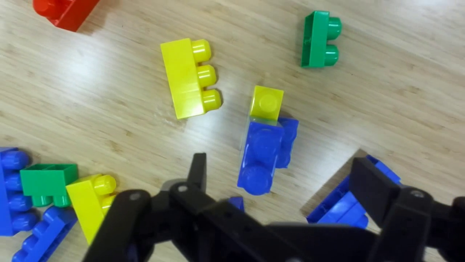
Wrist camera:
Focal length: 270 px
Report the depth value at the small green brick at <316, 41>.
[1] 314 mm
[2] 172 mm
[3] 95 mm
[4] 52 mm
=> [1] 314 mm
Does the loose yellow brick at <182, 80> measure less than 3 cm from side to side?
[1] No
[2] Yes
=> [1] No
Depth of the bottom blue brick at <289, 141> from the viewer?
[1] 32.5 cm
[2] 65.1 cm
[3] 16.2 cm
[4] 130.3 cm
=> [1] 32.5 cm
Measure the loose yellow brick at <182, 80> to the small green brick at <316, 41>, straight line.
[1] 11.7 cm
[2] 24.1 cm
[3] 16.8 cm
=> [3] 16.8 cm
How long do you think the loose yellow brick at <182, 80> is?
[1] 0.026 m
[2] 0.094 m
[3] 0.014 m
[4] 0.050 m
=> [2] 0.094 m
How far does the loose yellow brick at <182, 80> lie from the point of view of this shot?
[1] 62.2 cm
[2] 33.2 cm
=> [2] 33.2 cm
